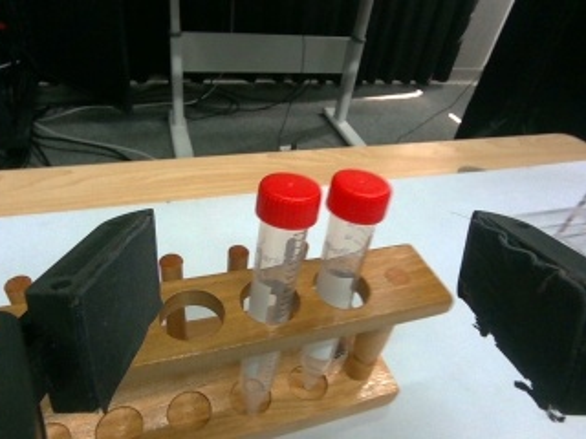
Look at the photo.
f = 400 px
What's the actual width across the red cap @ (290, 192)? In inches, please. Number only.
0.8
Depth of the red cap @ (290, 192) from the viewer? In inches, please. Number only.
4.9
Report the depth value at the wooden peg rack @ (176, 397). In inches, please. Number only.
7.4
